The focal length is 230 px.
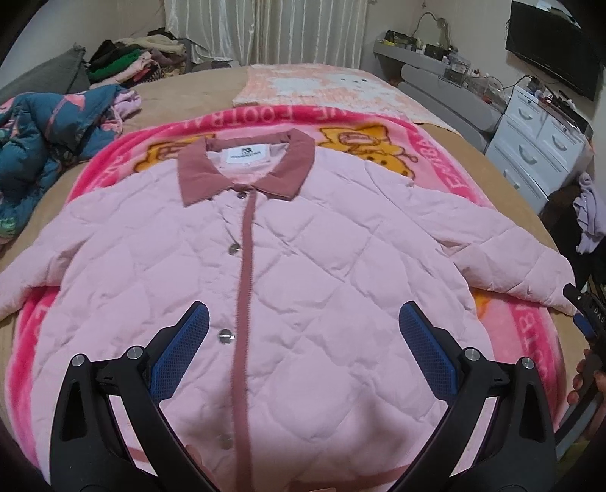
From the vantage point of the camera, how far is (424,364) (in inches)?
3.03

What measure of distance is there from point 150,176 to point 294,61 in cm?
246.9

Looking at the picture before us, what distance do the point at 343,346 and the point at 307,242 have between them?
0.121 metres

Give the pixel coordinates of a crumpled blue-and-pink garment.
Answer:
(41, 151)

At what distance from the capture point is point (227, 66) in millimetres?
1728

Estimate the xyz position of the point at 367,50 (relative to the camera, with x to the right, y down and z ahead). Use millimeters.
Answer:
(746, -2190, 1941)

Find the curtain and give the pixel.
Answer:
(264, 30)

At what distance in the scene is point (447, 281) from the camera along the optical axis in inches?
8.69

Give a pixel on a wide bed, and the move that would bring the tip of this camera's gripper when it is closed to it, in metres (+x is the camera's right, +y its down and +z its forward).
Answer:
(212,81), offset (-0.445, -0.825, 0.763)

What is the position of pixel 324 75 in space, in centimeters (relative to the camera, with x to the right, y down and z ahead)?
(11.2, -87.0, 99.4)

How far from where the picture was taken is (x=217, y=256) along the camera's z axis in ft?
0.809

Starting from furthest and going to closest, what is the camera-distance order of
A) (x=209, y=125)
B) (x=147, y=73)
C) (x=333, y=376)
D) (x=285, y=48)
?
(x=285, y=48) → (x=147, y=73) → (x=209, y=125) → (x=333, y=376)

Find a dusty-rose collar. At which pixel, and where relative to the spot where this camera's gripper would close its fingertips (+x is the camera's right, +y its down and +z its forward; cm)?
(289, 172), offset (-1.9, -13.6, 20.1)

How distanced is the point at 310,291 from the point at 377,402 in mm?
123

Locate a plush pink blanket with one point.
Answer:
[530,340]

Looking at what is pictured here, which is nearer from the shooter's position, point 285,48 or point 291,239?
point 291,239

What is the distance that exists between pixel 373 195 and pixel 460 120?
1.483 meters

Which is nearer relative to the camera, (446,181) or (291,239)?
(291,239)

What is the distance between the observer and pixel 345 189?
31.8 centimetres

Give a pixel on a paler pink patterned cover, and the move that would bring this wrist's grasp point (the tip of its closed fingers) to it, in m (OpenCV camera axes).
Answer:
[322,85], offset (0.083, -0.684, 0.686)

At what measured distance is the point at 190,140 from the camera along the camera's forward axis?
17.86 inches

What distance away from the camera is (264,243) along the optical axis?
10.25 inches

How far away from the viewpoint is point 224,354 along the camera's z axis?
0.179 metres
